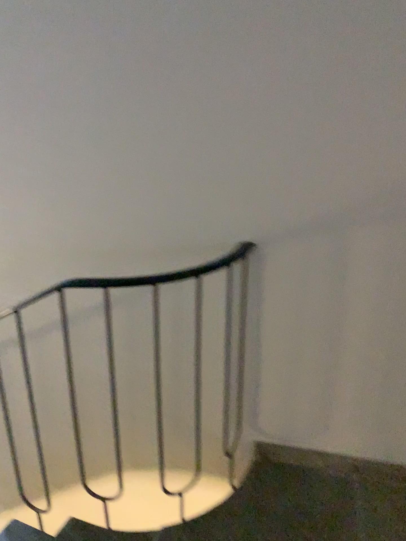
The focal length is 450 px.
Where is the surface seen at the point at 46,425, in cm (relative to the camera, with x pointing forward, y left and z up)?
(207, 72, -74)

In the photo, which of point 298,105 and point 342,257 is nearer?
point 298,105

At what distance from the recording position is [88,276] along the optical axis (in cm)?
173

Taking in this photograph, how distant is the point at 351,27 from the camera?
1255 mm

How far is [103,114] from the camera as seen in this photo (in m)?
1.51

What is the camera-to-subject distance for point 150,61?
1418 millimetres

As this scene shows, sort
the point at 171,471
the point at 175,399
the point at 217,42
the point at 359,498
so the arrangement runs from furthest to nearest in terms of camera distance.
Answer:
the point at 171,471, the point at 175,399, the point at 359,498, the point at 217,42

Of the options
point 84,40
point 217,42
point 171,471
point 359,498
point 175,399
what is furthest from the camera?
point 171,471

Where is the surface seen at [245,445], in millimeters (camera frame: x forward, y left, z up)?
(1847, -178, -747)

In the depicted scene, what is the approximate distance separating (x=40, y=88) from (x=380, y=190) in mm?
1176

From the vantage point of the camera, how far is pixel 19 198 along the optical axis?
1707 millimetres

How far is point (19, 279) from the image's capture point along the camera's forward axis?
1.83 m

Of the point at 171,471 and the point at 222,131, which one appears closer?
the point at 222,131

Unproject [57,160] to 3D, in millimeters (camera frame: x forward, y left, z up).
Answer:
(1615, 522, 374)

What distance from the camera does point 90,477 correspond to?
2119 mm

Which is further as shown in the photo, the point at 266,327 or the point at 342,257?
the point at 266,327

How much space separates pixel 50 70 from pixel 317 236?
1.05m

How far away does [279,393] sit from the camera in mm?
1727

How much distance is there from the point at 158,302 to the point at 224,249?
1.11ft

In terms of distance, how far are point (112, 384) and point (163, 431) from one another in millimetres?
675

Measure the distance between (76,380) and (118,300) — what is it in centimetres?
45

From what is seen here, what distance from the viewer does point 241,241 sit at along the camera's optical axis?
5.11 ft

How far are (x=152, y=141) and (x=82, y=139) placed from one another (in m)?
0.26
